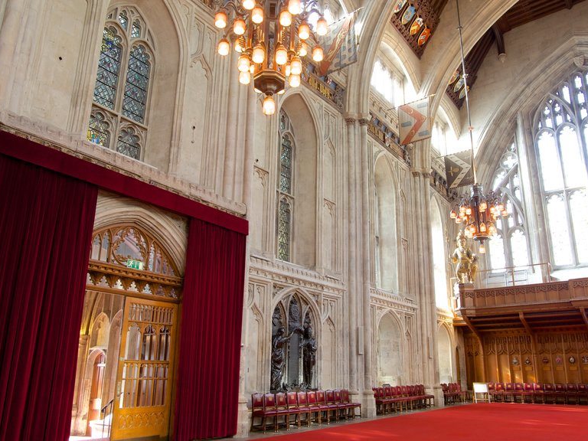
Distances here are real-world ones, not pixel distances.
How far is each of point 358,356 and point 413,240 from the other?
6.00 metres

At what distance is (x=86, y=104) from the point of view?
781cm

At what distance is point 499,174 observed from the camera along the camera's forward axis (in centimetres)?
2215

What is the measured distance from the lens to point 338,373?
12.1m

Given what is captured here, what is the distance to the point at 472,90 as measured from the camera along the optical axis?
76.2 ft

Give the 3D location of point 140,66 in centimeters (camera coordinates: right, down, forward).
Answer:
(-291, -293, 959)

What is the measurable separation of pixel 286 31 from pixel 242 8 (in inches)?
26.5

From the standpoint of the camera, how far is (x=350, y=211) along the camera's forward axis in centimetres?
1355

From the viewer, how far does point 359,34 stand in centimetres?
1444

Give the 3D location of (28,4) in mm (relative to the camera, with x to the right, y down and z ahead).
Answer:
(-3701, -3022, 7109)

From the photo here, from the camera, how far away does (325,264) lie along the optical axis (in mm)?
12659

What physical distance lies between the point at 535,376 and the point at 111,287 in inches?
621

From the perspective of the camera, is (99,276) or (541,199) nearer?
(99,276)

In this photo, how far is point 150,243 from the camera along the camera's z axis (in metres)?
8.32

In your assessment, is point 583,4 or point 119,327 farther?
point 583,4

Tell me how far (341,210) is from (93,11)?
7.62m

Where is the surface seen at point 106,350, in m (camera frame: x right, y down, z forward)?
(-4.46, 3.10, 12.07)

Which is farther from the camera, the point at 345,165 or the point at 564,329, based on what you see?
the point at 564,329

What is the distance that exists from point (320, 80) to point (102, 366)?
30.5ft

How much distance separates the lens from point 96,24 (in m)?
8.28

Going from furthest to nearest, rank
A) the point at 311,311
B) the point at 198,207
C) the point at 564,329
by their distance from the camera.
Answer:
the point at 564,329 → the point at 311,311 → the point at 198,207

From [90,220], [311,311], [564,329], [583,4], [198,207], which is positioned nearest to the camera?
[90,220]

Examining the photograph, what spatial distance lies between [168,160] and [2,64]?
3.09 meters
